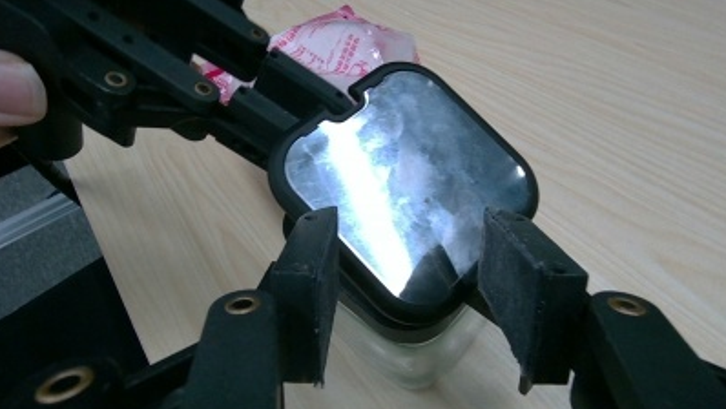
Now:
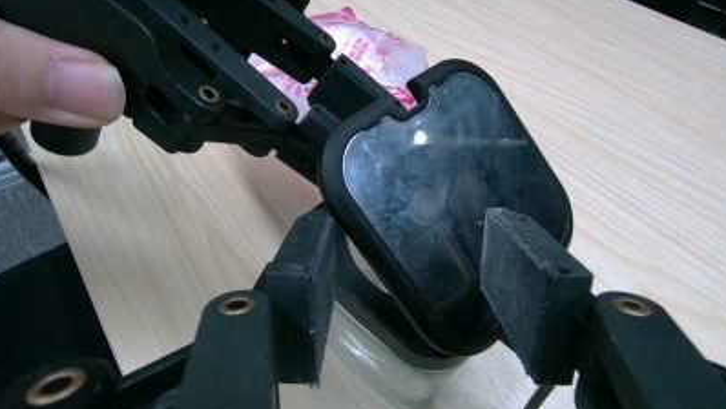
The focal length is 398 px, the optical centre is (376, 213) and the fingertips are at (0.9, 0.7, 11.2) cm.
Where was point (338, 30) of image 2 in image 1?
[331, 28]
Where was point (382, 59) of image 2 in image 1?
[374, 51]
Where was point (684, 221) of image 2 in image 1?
[707, 182]
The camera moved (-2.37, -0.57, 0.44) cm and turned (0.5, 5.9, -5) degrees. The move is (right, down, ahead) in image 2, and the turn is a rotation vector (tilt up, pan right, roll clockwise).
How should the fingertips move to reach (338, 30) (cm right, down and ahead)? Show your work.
Match in image 1: (331, 28)
Lens distortion: small
With the camera's turn undone = (331, 28) rotated by (-0.5, -5.9, 5) degrees = (306, 24)
Disparity in x = 306 - 338 = -32 px
Pixels from centre = 306 - 376 = -70 px
Depth = (focal length * move right - pixels from centre * move ahead) / disparity = (398 * (-2.37) - (-70) * 0.44) / (-32) = (-943.26 - (-30.8)) / (-32) = -912.46 / (-32) = 28.5 cm
Right of the camera = (x - centre x) * depth / focal length = (338 - 376) * 28.5 / 398 = -2.7 cm
Down from the camera = (y - centre y) * depth / focal length = (30 - 213) * 28.5 / 398 = -13.1 cm
From the fingertips = (right, down, depth) - fingertips = (-2.7, -13.1, 28.5) - (0.9, 0.7, 11.2) = (-3.6, -13.8, 17.3) cm
Between the fingers? no
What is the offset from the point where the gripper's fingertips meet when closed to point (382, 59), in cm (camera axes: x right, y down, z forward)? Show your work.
Match in image 1: (374, 51)
Lens distortion: small
With the camera's turn undone = (374, 51) rotated by (-0.5, -5.9, 5) degrees = (347, 53)
Disparity in x = 347 - 382 = -35 px
Pixels from centre = 347 - 376 = -29 px
Depth = (focal length * move right - pixels from centre * move ahead) / disparity = (398 * (-2.37) - (-29) * 0.44) / (-35) = (-943.26 - (-12.76)) / (-35) = -930.5 / (-35) = 26.6 cm
Right of the camera = (x - centre x) * depth / focal length = (382 - 376) * 26.6 / 398 = 0.4 cm
Down from the camera = (y - centre y) * depth / focal length = (59 - 213) * 26.6 / 398 = -10.3 cm
From the fingertips = (right, down, depth) - fingertips = (0.4, -10.3, 26.6) - (0.9, 0.7, 11.2) = (-0.5, -11.0, 15.4) cm
Between the fingers? no
